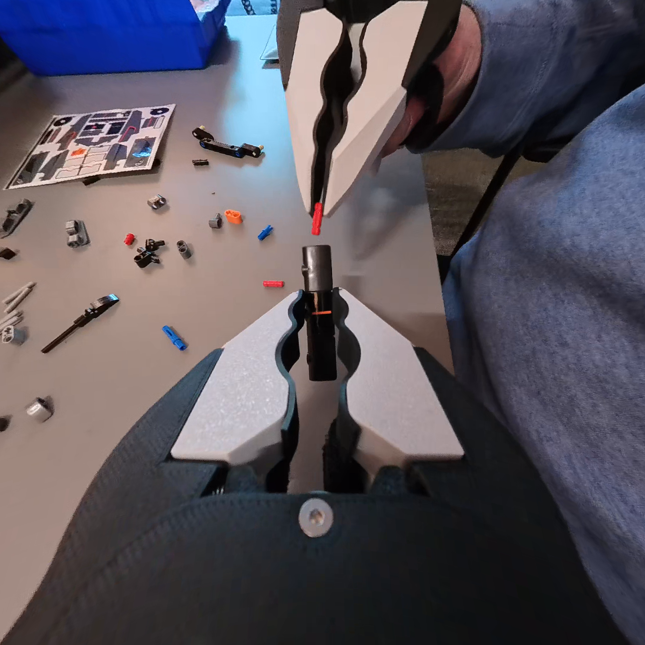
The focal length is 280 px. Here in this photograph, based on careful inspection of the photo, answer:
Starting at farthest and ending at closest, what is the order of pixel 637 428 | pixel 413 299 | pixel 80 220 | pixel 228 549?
pixel 80 220
pixel 413 299
pixel 637 428
pixel 228 549

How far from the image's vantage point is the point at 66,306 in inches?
8.64

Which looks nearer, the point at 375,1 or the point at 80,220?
the point at 375,1

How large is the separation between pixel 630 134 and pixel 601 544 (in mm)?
194

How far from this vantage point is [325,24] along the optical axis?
14.0cm

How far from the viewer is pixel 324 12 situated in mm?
140

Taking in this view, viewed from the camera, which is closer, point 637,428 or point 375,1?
point 637,428

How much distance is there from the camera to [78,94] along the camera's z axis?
39.1cm

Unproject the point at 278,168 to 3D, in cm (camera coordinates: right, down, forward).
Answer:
(-4.6, -16.3, 29.6)

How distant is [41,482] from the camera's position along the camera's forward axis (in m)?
0.161

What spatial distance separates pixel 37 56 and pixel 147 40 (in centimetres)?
17.0

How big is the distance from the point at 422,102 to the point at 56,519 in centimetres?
30.2

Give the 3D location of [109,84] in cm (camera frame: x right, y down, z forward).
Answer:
(-30.8, -34.6, 40.4)

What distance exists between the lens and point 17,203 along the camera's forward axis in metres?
0.271

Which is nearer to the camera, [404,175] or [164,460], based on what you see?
[164,460]

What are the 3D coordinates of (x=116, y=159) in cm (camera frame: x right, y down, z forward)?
(-22.1, -17.5, 29.9)

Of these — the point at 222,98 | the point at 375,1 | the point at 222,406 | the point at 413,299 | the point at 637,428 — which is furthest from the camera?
the point at 222,98

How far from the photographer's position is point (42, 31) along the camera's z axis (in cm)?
37.4

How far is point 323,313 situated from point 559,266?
0.402 feet

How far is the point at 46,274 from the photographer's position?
23.5 cm

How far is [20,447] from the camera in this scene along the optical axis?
170 mm

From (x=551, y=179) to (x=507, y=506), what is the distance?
201 mm

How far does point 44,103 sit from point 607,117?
61.7 cm
